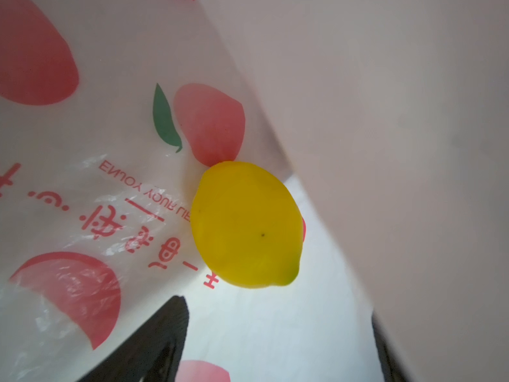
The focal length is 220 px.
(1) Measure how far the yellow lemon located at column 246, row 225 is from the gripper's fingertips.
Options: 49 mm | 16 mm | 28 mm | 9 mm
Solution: 49 mm
